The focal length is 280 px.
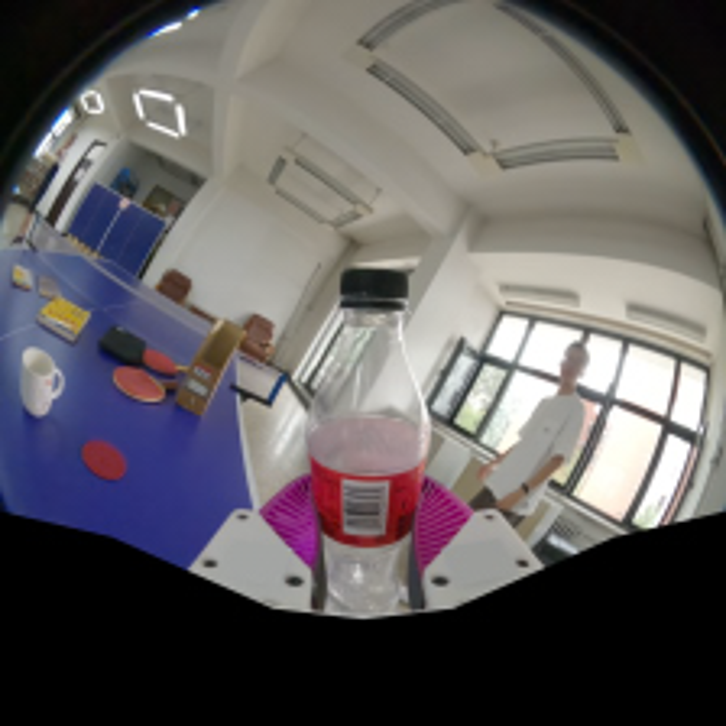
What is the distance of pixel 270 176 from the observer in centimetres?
406.5

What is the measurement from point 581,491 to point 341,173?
5520 millimetres

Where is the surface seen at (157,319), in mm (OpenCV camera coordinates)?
(-1152, -240, 1257)

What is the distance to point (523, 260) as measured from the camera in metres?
2.65

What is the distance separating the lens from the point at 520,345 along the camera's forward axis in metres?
3.52

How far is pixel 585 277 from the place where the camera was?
2.11 meters

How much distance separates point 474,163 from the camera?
1.94 m

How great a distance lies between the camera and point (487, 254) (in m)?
2.99

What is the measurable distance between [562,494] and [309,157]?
5.85 meters

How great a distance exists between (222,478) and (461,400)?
389.0 centimetres

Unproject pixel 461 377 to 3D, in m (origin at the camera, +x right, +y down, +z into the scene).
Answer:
(1.402, 0.219, 3.878)

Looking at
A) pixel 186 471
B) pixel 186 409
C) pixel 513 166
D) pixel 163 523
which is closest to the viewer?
pixel 163 523

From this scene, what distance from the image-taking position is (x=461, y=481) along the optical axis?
2175mm

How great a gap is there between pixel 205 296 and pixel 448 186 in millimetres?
5292

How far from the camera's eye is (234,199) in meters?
5.17

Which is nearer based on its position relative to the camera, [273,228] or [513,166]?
[513,166]

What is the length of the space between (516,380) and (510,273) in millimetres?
1406

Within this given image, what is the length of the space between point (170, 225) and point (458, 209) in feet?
19.39

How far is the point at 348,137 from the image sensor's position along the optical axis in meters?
2.38

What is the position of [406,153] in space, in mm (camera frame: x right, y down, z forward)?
(518, -2490, 2681)

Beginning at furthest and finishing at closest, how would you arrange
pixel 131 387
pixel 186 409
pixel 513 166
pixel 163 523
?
pixel 513 166 → pixel 186 409 → pixel 131 387 → pixel 163 523

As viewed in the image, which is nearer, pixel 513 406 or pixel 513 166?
pixel 513 166

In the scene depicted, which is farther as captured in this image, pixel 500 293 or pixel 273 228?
pixel 273 228
